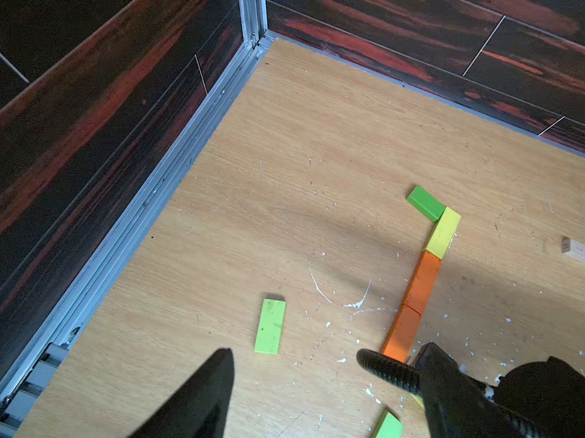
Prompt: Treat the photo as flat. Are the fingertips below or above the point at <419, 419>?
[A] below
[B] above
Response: B

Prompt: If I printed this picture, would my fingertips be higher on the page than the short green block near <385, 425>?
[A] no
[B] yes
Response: B

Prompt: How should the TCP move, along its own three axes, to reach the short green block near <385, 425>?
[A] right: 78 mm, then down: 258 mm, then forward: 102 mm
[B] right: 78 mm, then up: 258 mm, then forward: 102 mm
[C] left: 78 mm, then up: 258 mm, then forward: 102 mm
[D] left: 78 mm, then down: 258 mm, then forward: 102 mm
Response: A

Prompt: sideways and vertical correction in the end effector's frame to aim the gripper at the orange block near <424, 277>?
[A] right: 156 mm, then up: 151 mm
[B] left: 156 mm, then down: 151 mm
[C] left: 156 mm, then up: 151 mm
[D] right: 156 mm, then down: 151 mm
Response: D

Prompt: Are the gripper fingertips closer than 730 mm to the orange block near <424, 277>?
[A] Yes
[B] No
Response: A

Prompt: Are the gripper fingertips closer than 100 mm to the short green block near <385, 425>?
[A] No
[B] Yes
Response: A

